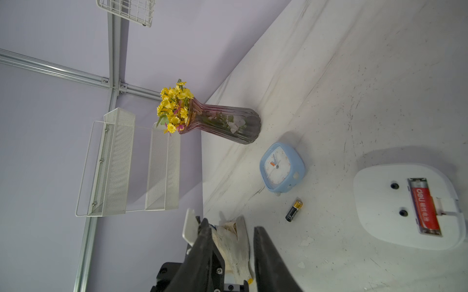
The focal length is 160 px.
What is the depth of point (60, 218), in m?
0.527
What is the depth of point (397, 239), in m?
0.197
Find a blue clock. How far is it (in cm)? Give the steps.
Pixel: (281, 164)
Opposite edges: (266, 151), (294, 185)
Size in pixels = √((294 − 266)² + (185 − 151)²) = 44 px
Actual size ≈ 9.7 cm
Depth = focal length × actual size ÷ size in pixels = 160 × 9.7 ÷ 44 = 35.3 cm
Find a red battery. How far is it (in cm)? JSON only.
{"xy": [424, 208], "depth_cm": 18.3}
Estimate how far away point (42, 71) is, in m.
0.596
